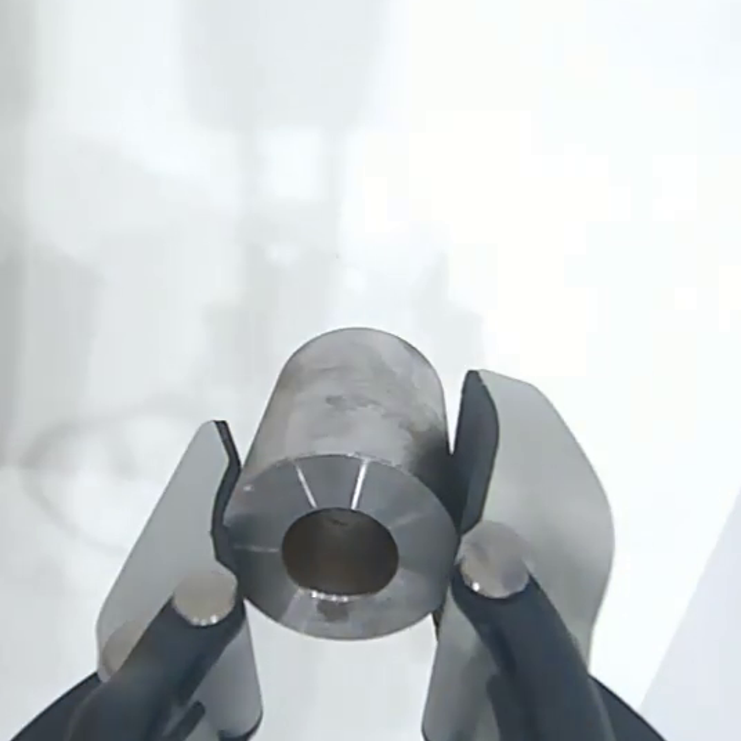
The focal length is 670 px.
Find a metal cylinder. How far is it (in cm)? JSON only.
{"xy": [340, 512], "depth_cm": 10.1}
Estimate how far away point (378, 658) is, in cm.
27.9
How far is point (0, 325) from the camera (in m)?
0.24
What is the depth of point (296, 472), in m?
0.10
